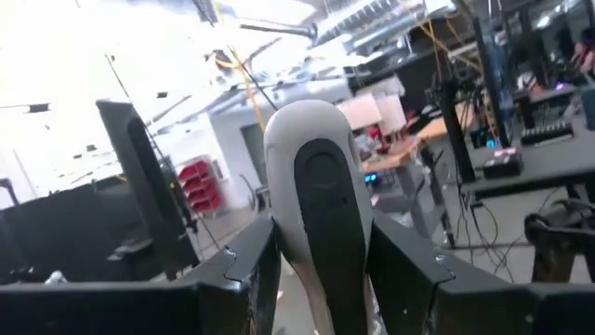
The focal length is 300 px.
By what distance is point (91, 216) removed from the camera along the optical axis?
2.693m

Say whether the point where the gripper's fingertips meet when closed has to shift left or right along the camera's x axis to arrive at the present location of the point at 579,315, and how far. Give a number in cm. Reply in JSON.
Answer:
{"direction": "right", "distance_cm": 2.3}

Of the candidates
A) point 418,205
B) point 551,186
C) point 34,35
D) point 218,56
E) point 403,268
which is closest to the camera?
point 403,268

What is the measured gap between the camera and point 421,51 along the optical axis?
14.663 feet

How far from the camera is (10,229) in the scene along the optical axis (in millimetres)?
2416

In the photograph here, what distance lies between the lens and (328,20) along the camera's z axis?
4307 mm

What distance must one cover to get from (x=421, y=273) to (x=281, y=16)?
4.398 metres

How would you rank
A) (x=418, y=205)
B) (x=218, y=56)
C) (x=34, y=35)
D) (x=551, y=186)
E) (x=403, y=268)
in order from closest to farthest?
(x=403, y=268)
(x=551, y=186)
(x=418, y=205)
(x=34, y=35)
(x=218, y=56)

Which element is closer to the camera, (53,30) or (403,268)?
(403,268)

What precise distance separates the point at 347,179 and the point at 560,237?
0.471 meters

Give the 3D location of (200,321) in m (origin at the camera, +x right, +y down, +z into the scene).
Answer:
(-0.012, 0.018, 0.036)

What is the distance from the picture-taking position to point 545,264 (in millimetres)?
477

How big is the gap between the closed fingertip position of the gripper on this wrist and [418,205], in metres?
2.291

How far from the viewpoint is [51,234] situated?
8.350 ft

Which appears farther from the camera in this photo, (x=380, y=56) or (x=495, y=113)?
(x=380, y=56)

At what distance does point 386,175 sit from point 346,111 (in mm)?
682

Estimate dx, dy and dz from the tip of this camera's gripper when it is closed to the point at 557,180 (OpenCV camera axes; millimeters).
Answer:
(822, 13, 850)

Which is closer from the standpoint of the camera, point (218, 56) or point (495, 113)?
point (495, 113)

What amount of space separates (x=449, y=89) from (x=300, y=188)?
1.217 metres

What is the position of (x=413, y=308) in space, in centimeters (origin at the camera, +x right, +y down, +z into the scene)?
(2.6, 3.2, 7.0)

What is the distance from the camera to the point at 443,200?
2.599m

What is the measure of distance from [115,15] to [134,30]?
0.732ft

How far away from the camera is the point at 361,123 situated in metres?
2.088

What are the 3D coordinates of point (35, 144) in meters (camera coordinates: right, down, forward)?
(-2.883, -0.288, 3.248)

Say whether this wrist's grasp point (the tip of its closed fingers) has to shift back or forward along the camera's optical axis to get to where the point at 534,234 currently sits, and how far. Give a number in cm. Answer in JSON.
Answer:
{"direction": "forward", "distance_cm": 33.9}

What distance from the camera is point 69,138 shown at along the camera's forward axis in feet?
11.221

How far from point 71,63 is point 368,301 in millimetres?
3827
